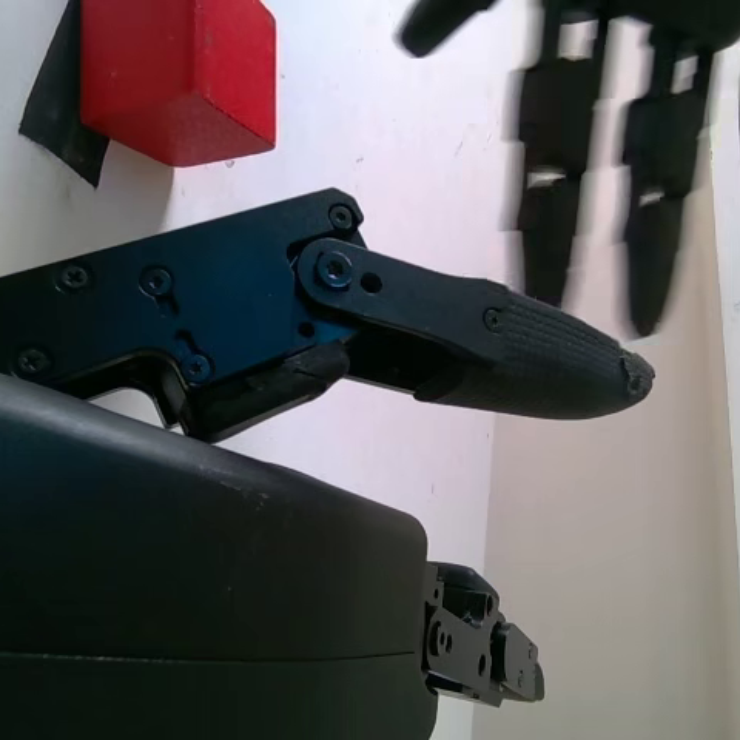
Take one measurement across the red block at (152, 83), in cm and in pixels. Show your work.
Physical size ≈ 6.0 cm
Endpoints: (82, 83), (275, 83)
Apparent size = 275 − 82 = 193 px
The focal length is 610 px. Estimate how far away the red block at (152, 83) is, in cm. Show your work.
Depth = focal length × physical size ÷ apparent size = 610 × 6.0 ÷ 193 = 19.0 cm
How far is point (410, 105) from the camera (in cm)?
41.8
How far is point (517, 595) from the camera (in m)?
0.53
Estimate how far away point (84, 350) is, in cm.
7.4
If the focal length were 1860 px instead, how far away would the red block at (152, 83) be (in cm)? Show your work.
Depth = focal length × physical size ÷ apparent size = 1860 × 6.0 ÷ 193 = 57.8 cm
